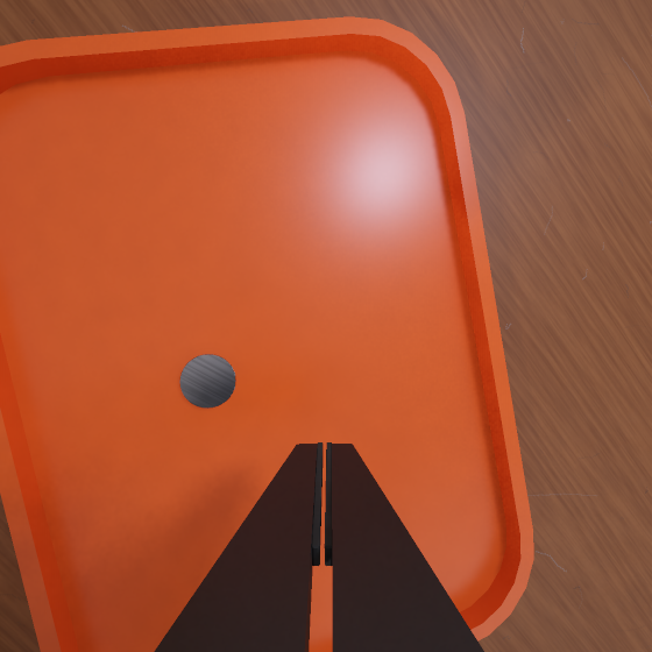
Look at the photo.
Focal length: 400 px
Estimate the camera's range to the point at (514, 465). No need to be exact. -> 20 centimetres.
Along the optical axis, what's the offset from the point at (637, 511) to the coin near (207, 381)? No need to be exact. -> -5 centimetres.
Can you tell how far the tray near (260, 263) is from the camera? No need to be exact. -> 18 centimetres.
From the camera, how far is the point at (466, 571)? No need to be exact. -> 21 centimetres.
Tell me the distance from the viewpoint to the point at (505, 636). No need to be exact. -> 21 centimetres.
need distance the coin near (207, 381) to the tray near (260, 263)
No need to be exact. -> 6 centimetres.
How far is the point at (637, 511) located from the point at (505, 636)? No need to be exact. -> 10 centimetres.
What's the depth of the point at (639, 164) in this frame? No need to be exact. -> 22 centimetres.
